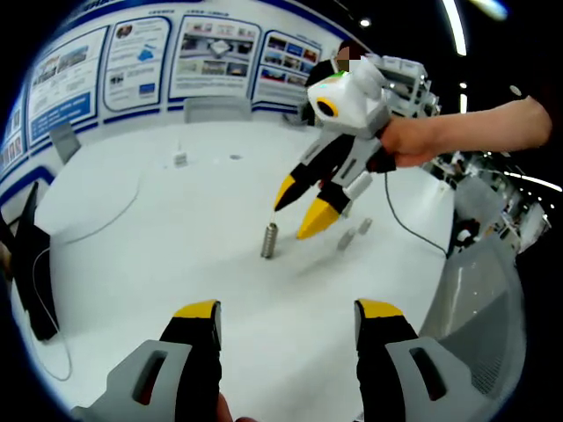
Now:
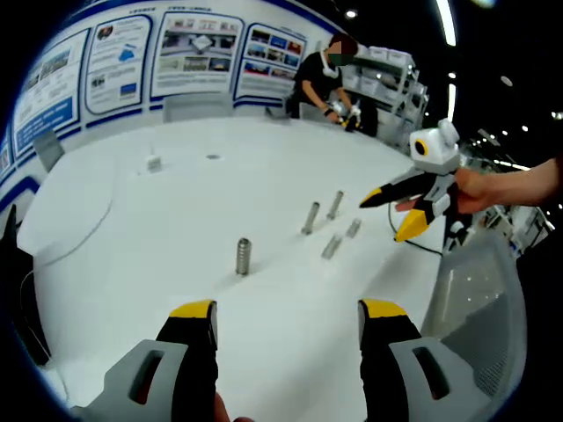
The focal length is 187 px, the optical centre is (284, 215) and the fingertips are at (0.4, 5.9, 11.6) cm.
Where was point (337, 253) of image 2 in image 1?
[350, 247]
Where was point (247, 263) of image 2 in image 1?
[272, 247]
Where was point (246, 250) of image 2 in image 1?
[273, 233]
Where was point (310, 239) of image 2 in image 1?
[326, 232]
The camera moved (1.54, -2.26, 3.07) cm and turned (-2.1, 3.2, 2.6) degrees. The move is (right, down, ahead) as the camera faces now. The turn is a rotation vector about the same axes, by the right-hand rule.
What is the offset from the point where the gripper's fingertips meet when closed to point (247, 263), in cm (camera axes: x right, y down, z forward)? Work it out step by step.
In image 1: (272, 247)
Lens distortion: too large to triangulate
Estimated depth ≈ 21.0 cm
Right of the camera ≈ -4.3 cm
Down from the camera ≈ 5.6 cm
From the fingertips = (right, down, depth) - fingertips = (-4.3, 5.6, 21.0) - (0.4, 5.9, 11.6) = (-4.7, -0.3, 9.4) cm
Is that point where the fingertips would close? no
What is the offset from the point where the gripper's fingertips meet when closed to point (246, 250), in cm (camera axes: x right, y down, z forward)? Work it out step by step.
In image 1: (273, 233)
Lens distortion: small
Corrected for the turn = (273, 233) rotated by (2.1, -3.2, -2.6) degrees = (263, 227)
Disparity in y = 227 - 250 = -23 px
Pixels from centre = 227 - 215 = 12 px
Depth = (focal length × move down - pixels from centre × move ahead) / disparity = (187 × (-2.26) - 12 × 3.07) / (-23) = (-422.62 - 36.84) / (-23) = -459.46 / (-23) = 20.0 cm
Right of the camera = (x - centre x) × depth / focal length = (246 - 284) × 20.0 / 187 = -4.1 cm
Down from the camera = (y - centre y) × depth / focal length = (250 - 215) × 20.0 / 187 = 3.7 cm
From the fingertips = (right, down, depth) - fingertips = (-4.1, 3.7, 20.0) - (0.4, 5.9, 11.6) = (-4.5, -2.2, 8.4) cm
Is that point where the fingertips would close? no
